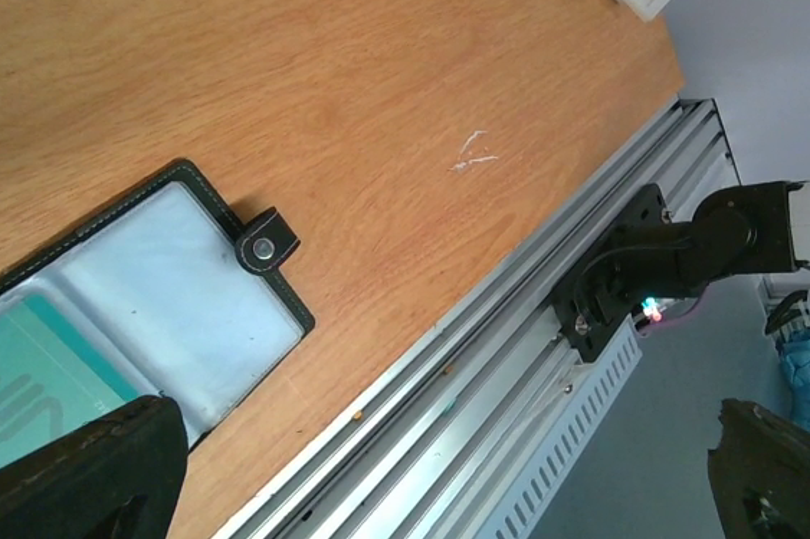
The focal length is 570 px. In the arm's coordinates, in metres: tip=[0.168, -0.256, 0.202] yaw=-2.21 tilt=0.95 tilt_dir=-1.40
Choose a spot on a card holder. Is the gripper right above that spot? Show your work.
Card holder: at (164, 298)
Going straight down, the gripper lands at: (134, 368)
Error right in the image ≈ 0.009 m
Error up in the image ≈ 0.029 m
Image right, in the arm's axes = (cos(yaw), sin(yaw)) = (cos(-2.21), sin(-2.21)) = (-0.597, -0.803)
Image up, in the arm's axes = (-sin(yaw), cos(yaw)) = (0.803, -0.597)
Move = error right * image right + error up * image up = 0.009 * (-0.597, -0.803) + 0.029 * (0.803, -0.597) = (0.018, -0.025) m
New position = tip + move = (0.168, -0.256) + (0.018, -0.025) = (0.186, -0.281) m
Length of the move = sqrt(0.018^2 + (-0.025)^2) = 0.031 m
Lined up (within 0.02 m)? 0.031 >= 0.02, so no
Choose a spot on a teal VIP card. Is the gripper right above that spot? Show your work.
Teal VIP card: at (52, 384)
Going straight down, the gripper lands at: (134, 368)
Error right in the image ≈ -0.027 m
Error up in the image ≈ -0.005 m
Image right, in the arm's axes = (cos(yaw), sin(yaw)) = (cos(-2.21), sin(-2.21)) = (-0.597, -0.803)
Image up, in the arm's axes = (-sin(yaw), cos(yaw)) = (0.803, -0.597)
Move = error right * image right + error up * image up = -0.027 * (-0.597, -0.803) + (-0.005) * (0.803, -0.597) = (0.012, 0.025) m
New position = tip + move = (0.168, -0.256) + (0.012, 0.025) = (0.180, -0.231) m
Length of the move = sqrt(0.012^2 + 0.025^2) = 0.028 m
Lined up (within 0.02 m)? 0.028 >= 0.02, so no
